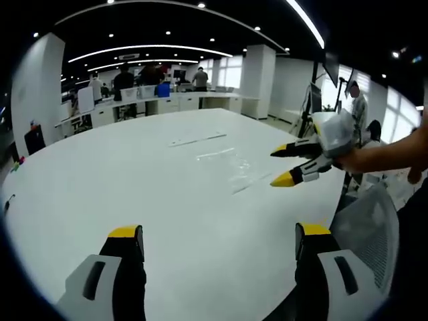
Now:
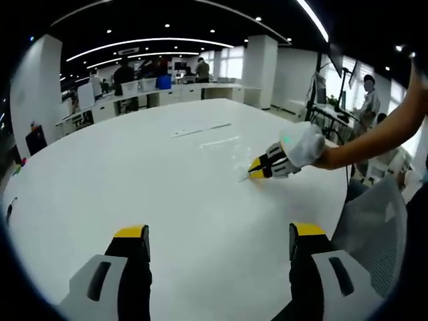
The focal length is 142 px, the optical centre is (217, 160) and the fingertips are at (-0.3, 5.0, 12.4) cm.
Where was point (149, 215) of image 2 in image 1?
[145, 217]
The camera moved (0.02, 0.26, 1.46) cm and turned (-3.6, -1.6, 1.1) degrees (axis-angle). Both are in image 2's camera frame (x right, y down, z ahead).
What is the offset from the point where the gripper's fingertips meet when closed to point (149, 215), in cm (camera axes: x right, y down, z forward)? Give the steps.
Match in image 1: (145, 217)
Lens distortion: too large to triangulate
Estimated depth ≈ 24.5 cm
Right of the camera ≈ -13.7 cm
Down from the camera ≈ 10.8 cm
From the fingertips = (right, down, depth) - fingertips = (-13.7, 10.8, 24.5) - (-0.3, 5.0, 12.4) = (-13.4, 5.8, 12.1) cm
If I closed now, would that point be between the fingertips? no
